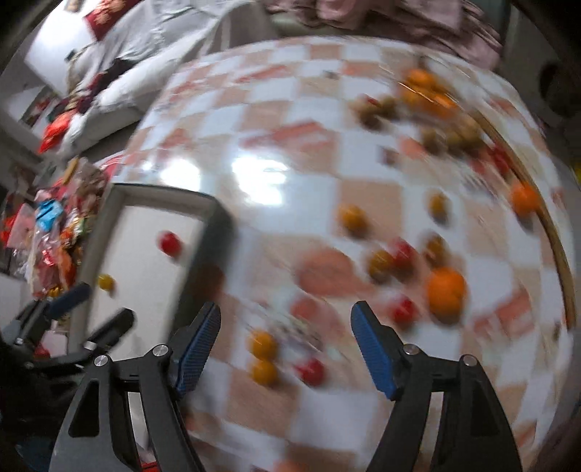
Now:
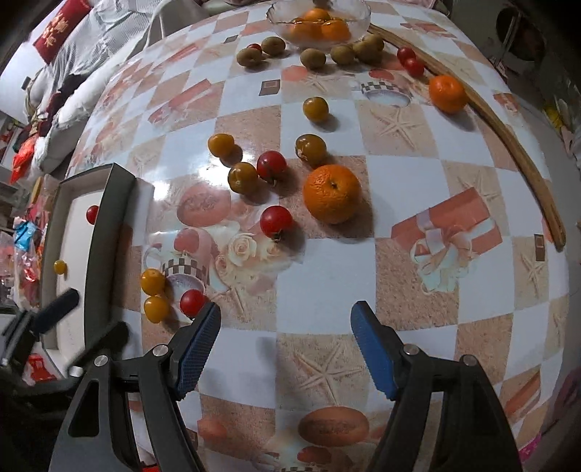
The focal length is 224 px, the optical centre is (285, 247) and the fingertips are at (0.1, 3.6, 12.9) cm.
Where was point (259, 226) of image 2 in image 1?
[386, 311]
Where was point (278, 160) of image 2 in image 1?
[410, 253]
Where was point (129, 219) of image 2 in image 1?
[219, 261]
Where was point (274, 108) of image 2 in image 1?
[396, 186]
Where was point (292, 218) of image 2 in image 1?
[414, 309]
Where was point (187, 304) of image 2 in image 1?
[305, 372]
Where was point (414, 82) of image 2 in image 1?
[499, 179]
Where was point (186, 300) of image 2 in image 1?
[303, 367]
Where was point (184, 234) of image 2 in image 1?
[300, 299]
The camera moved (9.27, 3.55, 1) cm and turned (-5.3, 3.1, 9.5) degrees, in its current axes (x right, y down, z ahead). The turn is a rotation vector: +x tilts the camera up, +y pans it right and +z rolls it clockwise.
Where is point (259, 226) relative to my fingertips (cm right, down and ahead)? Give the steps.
Same point in image 1: (386, 311)
Lens distortion: too large to triangulate
Depth by eye ≈ 15.9 cm
Right of the camera = (x - centre x) × depth / focal length = (259 - 285) × 15.9 / 224 = -1.8 cm
Down from the camera = (y - centre y) × depth / focal length = (226 - 247) × 15.9 / 224 = -1.5 cm
From the fingertips = (right, down, depth) - fingertips = (-1.8, -1.5, 15.9) - (0.1, 3.6, 12.9) = (-1.9, -5.1, 3.0) cm
If I closed now, would that point be between the fingertips? no
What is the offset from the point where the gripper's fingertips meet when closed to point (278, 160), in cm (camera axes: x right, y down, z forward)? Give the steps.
Same point in image 1: (410, 253)
Lens distortion: too large to triangulate
Depth by eye ≈ 14.6 cm
Right of the camera ≈ -0.4 cm
Down from the camera ≈ -6.0 cm
From the fingertips = (right, down, depth) - fingertips = (-0.4, -6.0, 14.6) - (0.1, 3.6, 12.9) = (-0.5, -9.6, 1.7) cm
If I closed now, would that point be between the fingertips? no
